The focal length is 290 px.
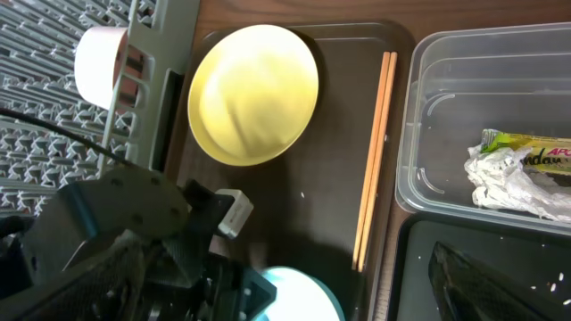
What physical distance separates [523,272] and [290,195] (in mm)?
229

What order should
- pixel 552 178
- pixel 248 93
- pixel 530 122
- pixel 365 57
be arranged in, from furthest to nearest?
pixel 248 93
pixel 365 57
pixel 530 122
pixel 552 178

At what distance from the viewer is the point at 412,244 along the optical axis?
11.32 inches

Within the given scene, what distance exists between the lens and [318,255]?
0.321m

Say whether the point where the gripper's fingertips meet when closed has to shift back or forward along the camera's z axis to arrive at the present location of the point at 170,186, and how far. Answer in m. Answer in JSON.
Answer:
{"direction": "forward", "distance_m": 0.102}

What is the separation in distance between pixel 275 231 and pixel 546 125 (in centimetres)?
28.7

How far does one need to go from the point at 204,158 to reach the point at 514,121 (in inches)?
13.85

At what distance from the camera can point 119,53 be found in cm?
34.6

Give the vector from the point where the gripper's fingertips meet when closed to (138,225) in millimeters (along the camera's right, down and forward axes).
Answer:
(-79, 1, 63)

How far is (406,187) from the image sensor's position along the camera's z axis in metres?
0.294

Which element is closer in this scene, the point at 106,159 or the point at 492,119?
the point at 492,119

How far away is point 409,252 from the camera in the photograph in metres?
0.287

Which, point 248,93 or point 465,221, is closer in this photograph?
point 465,221

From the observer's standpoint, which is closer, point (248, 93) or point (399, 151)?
point (399, 151)

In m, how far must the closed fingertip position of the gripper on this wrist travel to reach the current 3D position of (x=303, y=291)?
0.214

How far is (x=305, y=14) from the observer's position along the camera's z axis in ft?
1.227

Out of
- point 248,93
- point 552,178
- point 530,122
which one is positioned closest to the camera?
point 552,178

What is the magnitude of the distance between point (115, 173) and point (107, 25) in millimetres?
453

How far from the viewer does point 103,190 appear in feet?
0.520

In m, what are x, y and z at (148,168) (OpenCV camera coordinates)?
(-0.183, 0.012, 0.393)

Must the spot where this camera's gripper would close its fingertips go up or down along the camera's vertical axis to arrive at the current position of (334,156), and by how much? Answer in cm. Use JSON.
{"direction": "up", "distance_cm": 3.8}

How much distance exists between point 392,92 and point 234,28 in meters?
0.241

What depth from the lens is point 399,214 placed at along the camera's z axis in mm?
295

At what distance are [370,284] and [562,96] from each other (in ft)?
0.813

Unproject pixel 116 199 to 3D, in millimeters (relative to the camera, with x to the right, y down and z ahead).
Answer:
(-92, 22, 160)

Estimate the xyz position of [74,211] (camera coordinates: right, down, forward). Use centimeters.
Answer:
(-10.4, 2.6, 14.3)

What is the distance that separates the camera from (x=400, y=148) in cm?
30.0
